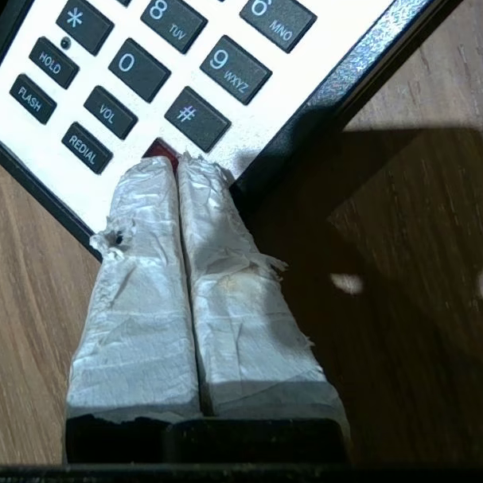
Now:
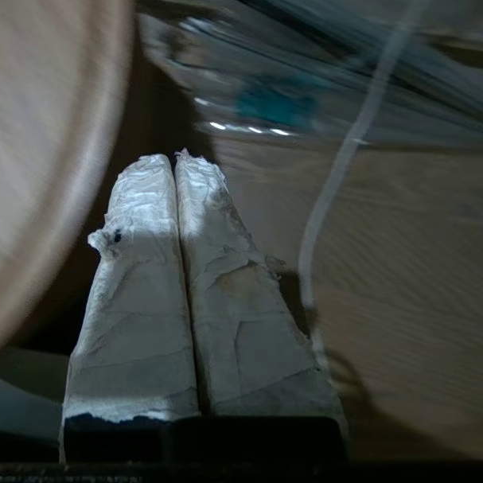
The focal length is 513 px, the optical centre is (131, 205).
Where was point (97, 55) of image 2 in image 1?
out of view
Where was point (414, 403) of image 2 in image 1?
out of view
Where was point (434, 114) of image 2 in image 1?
out of view
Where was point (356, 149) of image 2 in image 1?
out of view
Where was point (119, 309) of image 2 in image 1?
on the gripper
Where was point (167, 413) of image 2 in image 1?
on the gripper
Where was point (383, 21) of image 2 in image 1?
out of view
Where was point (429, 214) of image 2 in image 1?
out of view
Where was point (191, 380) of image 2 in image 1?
on the gripper
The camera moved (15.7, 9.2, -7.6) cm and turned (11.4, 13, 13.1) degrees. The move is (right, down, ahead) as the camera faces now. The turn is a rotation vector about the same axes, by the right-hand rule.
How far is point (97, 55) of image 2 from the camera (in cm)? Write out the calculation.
Same point in image 1: out of view, so can't triangulate
Depth ≈ 21.8 cm
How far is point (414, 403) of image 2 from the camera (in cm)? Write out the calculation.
Same point in image 1: out of view, so can't triangulate
Depth ≈ 77.8 cm
